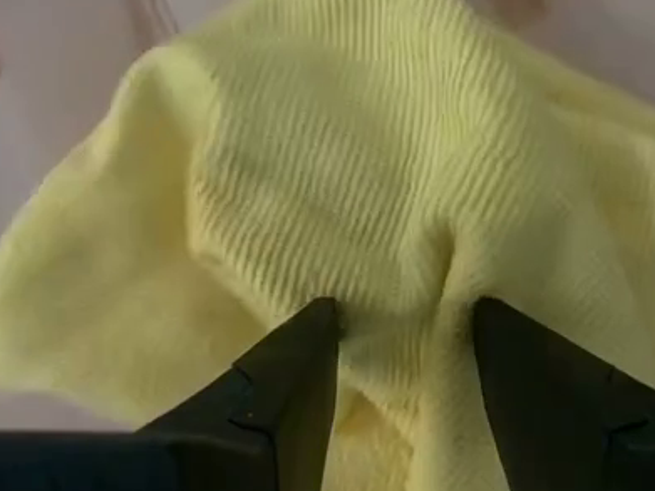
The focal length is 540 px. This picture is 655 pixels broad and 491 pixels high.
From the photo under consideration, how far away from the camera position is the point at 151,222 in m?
0.124

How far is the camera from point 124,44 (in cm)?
15.6

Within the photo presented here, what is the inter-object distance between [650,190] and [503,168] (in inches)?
1.56

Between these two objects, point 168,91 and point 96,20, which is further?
point 96,20

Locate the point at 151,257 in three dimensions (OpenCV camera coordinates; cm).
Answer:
(-3.9, 0.3, 12.4)

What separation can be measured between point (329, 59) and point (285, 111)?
0.054 ft

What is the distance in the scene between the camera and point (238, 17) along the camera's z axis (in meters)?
0.126

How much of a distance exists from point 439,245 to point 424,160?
0.062ft

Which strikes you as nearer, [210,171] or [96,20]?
[210,171]

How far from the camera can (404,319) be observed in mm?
112

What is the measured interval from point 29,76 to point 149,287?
81mm

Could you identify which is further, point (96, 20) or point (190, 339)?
point (96, 20)

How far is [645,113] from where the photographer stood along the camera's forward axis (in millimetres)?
126

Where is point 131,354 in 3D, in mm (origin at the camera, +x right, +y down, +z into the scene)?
(-43, 24, 122)

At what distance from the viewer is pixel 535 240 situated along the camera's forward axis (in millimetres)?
109

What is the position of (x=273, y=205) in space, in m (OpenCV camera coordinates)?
(-0.011, -0.008, 0.115)

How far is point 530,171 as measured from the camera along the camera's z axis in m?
0.108

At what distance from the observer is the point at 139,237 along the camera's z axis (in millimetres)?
124

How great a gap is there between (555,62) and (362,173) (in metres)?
0.060

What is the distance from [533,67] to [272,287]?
0.269ft

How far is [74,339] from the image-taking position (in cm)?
12.2
